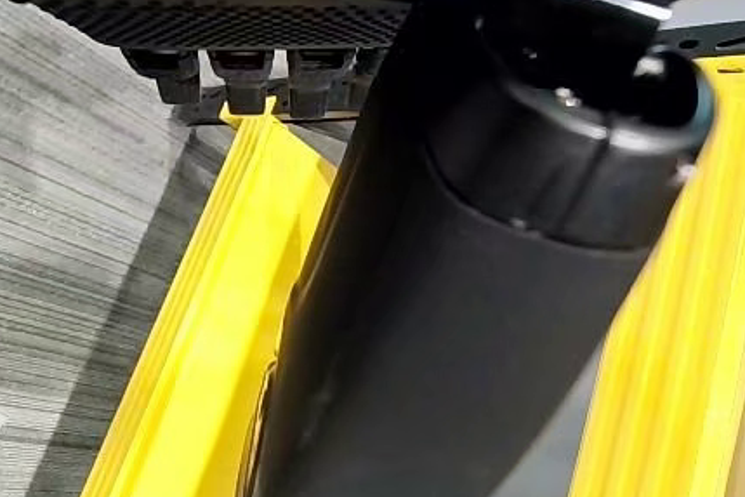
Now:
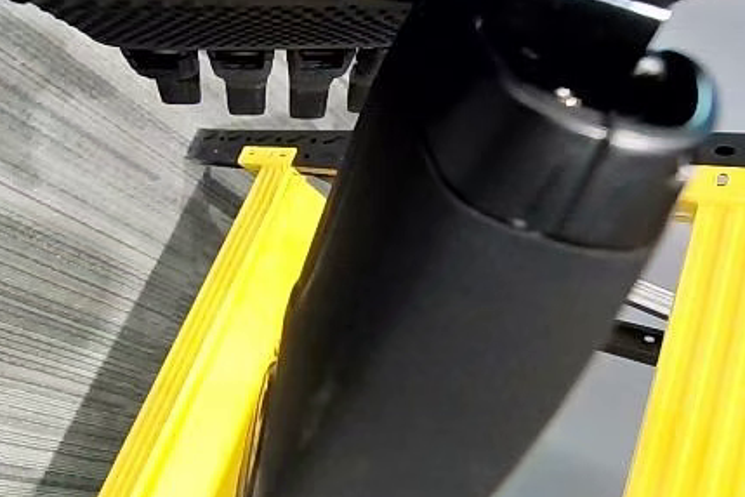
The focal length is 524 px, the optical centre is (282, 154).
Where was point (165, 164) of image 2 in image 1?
[150, 126]
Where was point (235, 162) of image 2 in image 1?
[217, 118]
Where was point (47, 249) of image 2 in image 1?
[37, 215]
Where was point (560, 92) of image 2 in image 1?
on the gripper
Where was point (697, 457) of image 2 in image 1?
[667, 336]
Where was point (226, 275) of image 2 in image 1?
[214, 225]
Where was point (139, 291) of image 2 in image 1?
[133, 254]
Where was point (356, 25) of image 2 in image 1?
on the gripper
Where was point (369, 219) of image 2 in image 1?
on the gripper
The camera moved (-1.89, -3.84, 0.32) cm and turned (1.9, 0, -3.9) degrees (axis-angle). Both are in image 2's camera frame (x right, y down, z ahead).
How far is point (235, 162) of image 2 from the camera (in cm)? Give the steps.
In image 1: (217, 118)
Lens distortion: small
Without the rotation = (217, 118) rotated by (-1.9, 0, 3.9) degrees = (219, 131)
Disparity in y = 131 − 162 = -31 px
Pixels from centre = 131 − 154 = -23 px
Depth = (focal length × move down − pixels from centre × move ahead) ÷ disparity = (524 × (-3.84) − (-23) × 0.32) ÷ (-31) = (-2012.16 − (-7.36)) ÷ (-31) = -2004.8 ÷ (-31) = 64.7 cm
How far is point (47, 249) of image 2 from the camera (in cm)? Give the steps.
In image 1: (37, 215)
Lens distortion: small
Without the rotation = (37, 215) rotated by (-1.9, 0, 3.9) degrees = (32, 216)
Disparity in y = 216 − 249 = -33 px
Pixels from centre = 216 − 154 = 62 px
Depth = (focal length × move down − pixels from centre × move ahead) ÷ disparity = (524 × (-3.84) − 62 × 0.32) ÷ (-33) = (-2012.16 − 19.84) ÷ (-33) = -2032 ÷ (-33) = 61.6 cm
